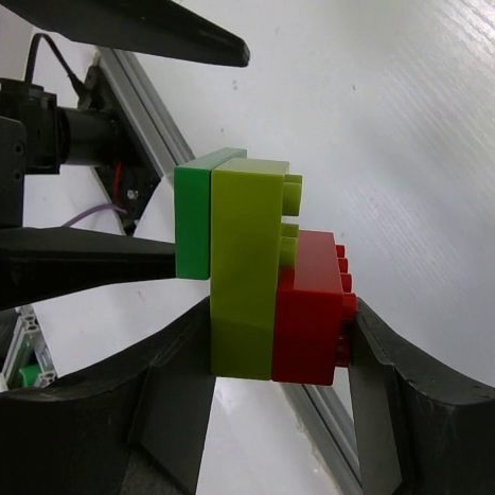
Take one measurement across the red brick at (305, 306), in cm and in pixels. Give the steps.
Physical size ≈ 2.0 cm
Edges: (275, 304), (343, 310)
Size in pixels = √((343 − 275)² + (310 − 304)²) = 68 px
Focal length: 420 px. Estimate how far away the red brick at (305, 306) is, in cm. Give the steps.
Depth = focal length × physical size / size in pixels = 420 × 2.0 / 68 = 12.4 cm
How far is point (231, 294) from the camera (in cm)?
11.8
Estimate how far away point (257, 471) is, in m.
0.385
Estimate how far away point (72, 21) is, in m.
0.124
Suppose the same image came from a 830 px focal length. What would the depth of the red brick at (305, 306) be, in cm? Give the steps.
Depth = focal length × physical size / size in pixels = 830 × 2.0 / 68 = 24.4 cm
